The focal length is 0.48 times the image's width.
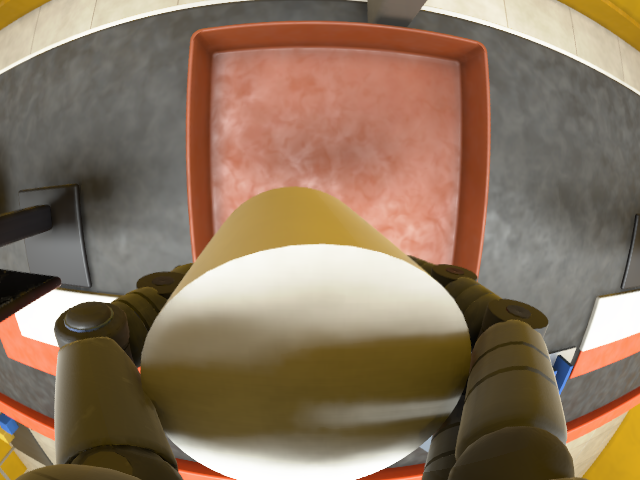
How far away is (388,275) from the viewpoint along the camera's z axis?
62mm

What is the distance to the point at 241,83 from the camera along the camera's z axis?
482mm

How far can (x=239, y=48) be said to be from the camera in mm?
460

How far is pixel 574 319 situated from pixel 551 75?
645 mm

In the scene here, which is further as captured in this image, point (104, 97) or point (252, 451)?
point (104, 97)

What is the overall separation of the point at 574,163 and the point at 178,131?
0.86m

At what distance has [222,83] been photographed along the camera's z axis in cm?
48.0

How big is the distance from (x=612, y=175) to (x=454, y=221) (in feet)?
1.76

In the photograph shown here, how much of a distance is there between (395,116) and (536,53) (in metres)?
0.40

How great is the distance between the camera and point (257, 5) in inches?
17.65

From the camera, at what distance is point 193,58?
386 millimetres

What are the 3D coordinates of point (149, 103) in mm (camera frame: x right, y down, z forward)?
(-328, -262, 486)

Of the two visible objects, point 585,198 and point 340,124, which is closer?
point 340,124

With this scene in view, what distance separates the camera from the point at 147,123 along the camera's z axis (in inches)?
19.51

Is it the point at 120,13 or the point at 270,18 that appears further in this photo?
the point at 120,13

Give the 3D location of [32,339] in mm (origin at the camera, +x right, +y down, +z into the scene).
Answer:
(-860, 298, 595)

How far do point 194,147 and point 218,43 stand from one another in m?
0.19

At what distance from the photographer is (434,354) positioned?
0.07 meters

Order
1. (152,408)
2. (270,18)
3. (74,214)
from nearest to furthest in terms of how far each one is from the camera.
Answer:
(152,408) < (270,18) < (74,214)

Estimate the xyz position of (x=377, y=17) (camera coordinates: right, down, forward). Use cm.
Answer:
(9.0, -35.0, 38.8)

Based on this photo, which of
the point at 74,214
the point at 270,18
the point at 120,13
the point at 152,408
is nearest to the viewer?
the point at 152,408

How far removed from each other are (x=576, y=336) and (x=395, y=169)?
75.7cm

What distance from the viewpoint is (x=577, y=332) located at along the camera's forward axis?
64.7cm
